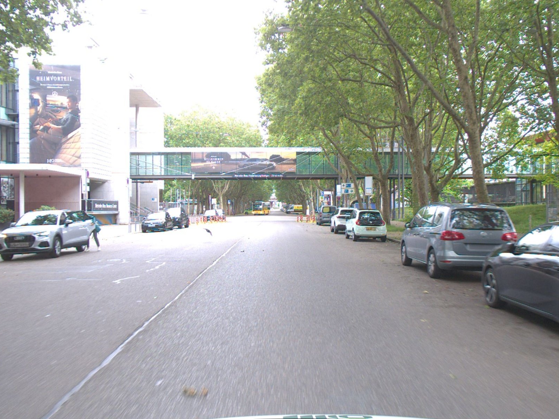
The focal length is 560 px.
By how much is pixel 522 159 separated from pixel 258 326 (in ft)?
129

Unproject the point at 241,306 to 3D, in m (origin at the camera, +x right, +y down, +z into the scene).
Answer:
(-0.59, 1.44, 8.84)

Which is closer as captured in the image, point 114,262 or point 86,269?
point 86,269

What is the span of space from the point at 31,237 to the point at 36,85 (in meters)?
36.4

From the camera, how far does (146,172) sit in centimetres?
6438

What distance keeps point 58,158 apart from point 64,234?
109 ft

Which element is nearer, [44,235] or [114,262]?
[114,262]

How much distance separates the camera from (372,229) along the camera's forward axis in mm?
27473

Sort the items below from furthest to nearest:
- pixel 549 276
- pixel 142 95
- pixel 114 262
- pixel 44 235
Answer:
pixel 142 95, pixel 44 235, pixel 114 262, pixel 549 276

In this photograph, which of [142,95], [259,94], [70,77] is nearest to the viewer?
[259,94]

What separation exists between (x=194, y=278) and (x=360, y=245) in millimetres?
12744

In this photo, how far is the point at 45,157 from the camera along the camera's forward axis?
166 feet

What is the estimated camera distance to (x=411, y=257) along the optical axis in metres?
15.7

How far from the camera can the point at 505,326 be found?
7567 millimetres

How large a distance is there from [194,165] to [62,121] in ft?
56.2

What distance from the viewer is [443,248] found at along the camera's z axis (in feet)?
41.4

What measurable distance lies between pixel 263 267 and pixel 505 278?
724 cm

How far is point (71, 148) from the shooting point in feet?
166

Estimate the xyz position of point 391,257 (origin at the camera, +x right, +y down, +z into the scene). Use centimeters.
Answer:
(365, 151, 1836)

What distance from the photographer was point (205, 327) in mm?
7342

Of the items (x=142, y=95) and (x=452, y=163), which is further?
(x=142, y=95)

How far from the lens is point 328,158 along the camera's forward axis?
57584mm

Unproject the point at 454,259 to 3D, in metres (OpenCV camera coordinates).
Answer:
(3.85, 1.06, 12.32)
